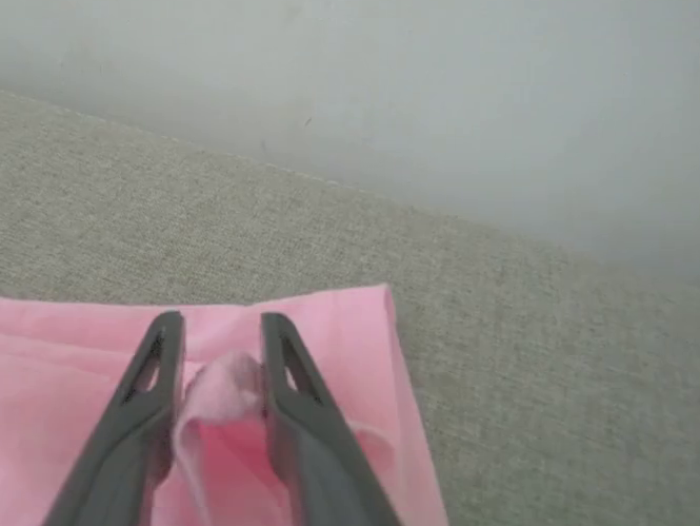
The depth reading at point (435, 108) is 28 cm.
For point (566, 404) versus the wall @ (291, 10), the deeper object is the wall @ (291, 10).
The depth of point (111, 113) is 32 cm.
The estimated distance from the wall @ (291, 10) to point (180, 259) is 15 cm.
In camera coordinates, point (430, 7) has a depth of 24 cm.
